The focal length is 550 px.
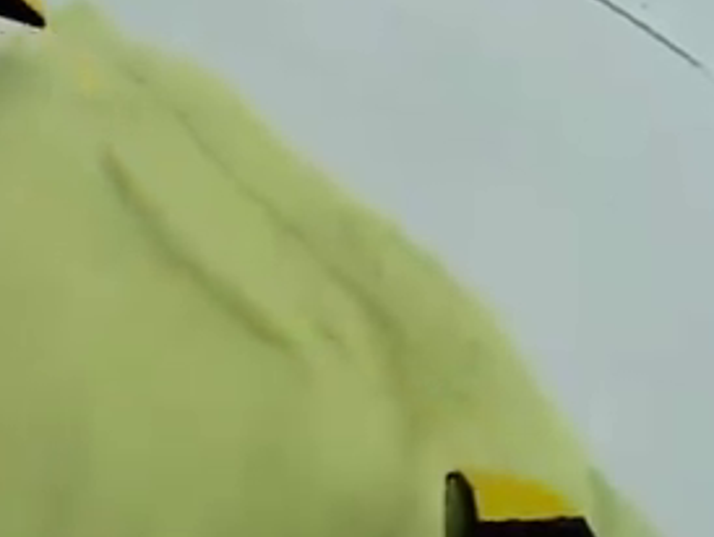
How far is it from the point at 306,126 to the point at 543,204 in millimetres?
106

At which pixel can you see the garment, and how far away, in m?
(142, 293), 0.163 m

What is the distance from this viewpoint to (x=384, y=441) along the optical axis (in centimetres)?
15.0

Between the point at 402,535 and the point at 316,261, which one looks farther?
the point at 316,261

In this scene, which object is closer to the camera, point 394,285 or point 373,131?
point 394,285

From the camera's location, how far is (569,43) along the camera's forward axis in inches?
12.80

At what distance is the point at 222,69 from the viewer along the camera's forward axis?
0.245 metres

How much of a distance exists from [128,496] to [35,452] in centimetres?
3.0

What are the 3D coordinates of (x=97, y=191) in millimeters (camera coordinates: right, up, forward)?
(-94, 28, 184)

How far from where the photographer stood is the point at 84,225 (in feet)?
0.570

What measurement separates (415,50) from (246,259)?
6.59 inches

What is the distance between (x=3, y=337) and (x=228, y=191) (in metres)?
0.094

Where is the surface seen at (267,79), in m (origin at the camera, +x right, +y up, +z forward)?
(-0.039, 0.088, 0.245)

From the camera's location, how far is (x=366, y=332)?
0.559ft

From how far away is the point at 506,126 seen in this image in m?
0.252

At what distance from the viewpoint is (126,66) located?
235 millimetres

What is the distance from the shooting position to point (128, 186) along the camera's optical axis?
0.619 ft

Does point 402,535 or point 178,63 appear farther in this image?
point 178,63
